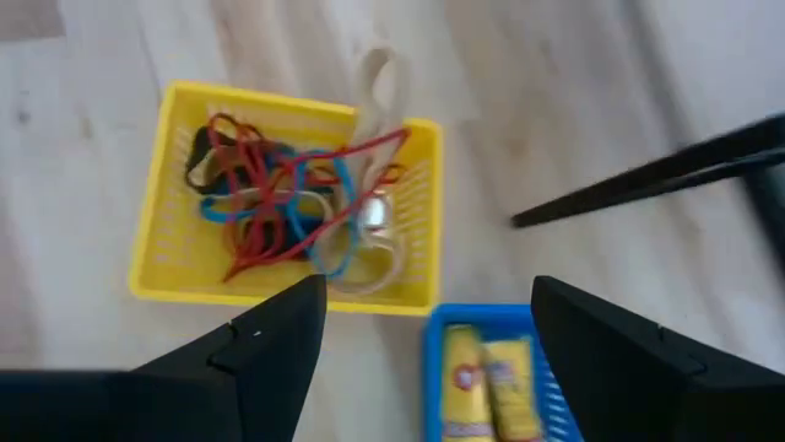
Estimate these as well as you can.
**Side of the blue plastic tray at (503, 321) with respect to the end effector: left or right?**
right

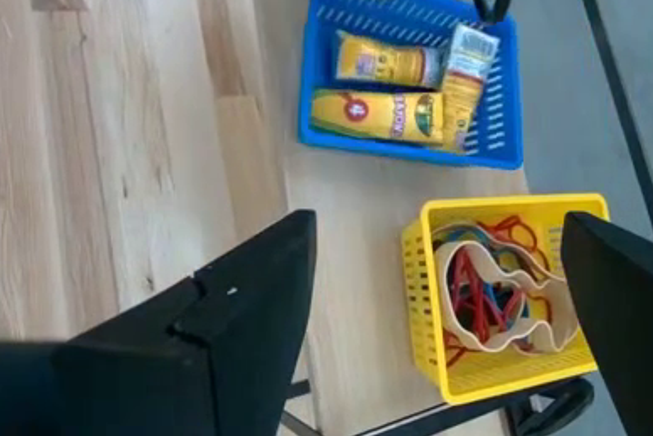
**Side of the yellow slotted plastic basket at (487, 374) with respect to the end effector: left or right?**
right

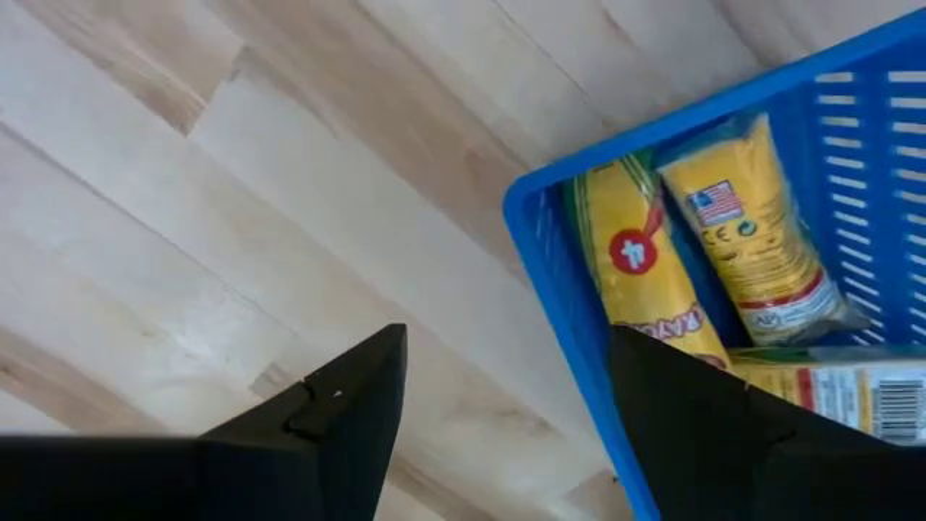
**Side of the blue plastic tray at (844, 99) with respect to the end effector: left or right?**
right

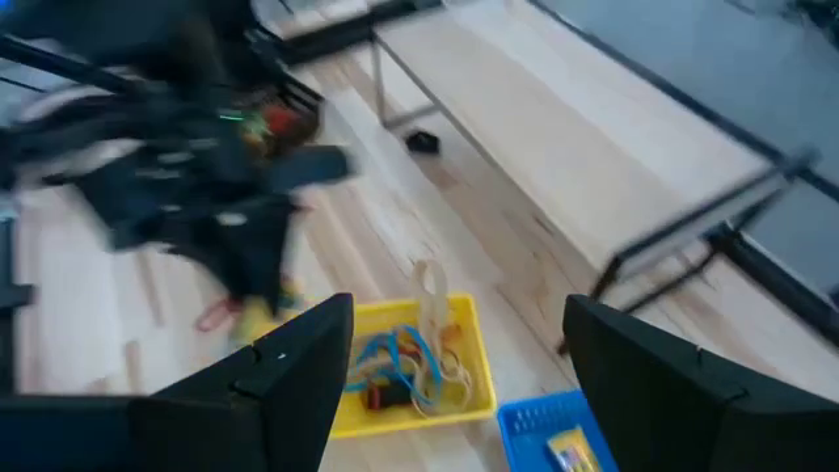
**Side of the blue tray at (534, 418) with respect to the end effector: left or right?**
right

